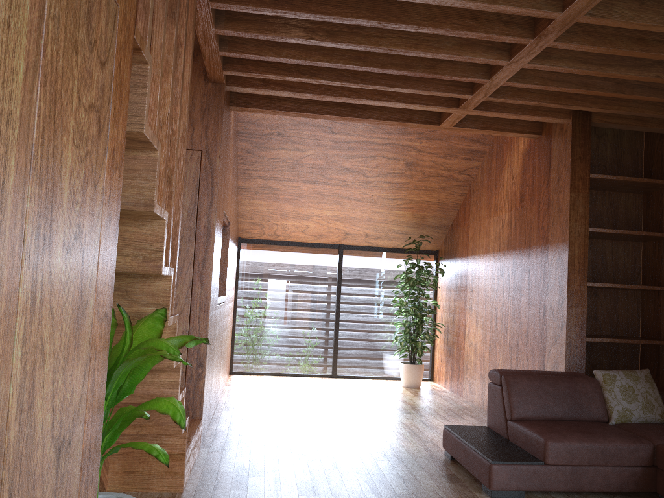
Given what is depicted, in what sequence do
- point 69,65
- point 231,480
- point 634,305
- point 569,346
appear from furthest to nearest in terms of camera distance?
1. point 634,305
2. point 569,346
3. point 231,480
4. point 69,65

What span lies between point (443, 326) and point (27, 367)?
5986 millimetres

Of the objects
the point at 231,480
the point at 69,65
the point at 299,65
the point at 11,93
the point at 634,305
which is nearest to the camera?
the point at 11,93

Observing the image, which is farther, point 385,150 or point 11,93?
point 385,150

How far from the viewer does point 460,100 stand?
3.90 meters

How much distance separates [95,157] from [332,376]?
229 inches

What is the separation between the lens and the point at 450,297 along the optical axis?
6.38 m

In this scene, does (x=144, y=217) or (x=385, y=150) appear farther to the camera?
(x=385, y=150)

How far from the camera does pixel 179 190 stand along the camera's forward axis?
2.37 m

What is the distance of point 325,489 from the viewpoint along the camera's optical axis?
2918mm

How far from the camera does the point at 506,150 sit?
5093 mm

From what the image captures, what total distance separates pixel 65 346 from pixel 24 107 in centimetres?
41

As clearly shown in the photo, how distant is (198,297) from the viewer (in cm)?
359

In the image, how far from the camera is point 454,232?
637 centimetres

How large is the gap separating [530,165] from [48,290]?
429 cm

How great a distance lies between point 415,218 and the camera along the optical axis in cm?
639

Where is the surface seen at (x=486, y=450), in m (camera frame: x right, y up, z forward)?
(0.79, -1.08, 3.14)

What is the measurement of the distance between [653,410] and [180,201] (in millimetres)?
3013

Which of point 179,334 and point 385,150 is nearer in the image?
point 179,334

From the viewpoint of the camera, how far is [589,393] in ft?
11.5

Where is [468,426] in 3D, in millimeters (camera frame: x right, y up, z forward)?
(819, -1121, 3703)

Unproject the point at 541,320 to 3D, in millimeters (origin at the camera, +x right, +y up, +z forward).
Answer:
(1486, -502, 4264)

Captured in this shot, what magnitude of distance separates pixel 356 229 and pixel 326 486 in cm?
386
